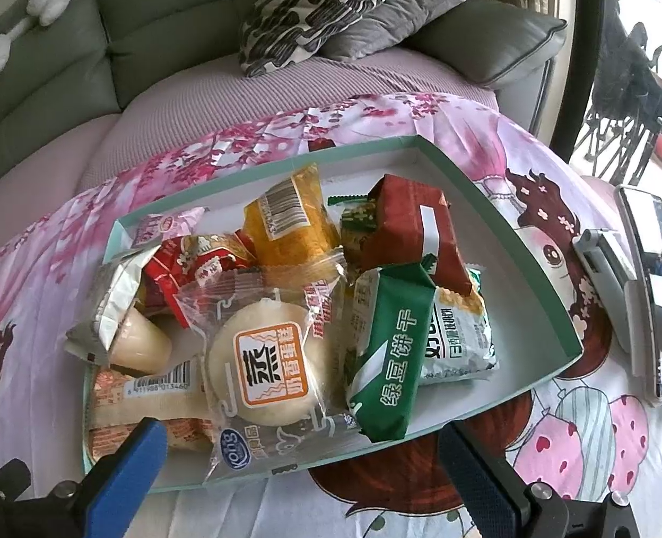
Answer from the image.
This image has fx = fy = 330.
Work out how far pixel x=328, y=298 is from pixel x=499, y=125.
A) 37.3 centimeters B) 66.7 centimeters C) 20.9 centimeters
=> A
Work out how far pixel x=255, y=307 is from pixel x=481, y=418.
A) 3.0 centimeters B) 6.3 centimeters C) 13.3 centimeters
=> C
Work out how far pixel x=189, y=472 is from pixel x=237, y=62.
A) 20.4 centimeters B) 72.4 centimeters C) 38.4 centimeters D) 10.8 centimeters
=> B
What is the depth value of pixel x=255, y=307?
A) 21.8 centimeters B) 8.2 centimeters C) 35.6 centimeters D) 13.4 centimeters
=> D
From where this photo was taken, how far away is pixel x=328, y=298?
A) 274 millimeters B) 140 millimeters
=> B
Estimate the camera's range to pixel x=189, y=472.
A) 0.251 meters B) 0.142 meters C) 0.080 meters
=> B
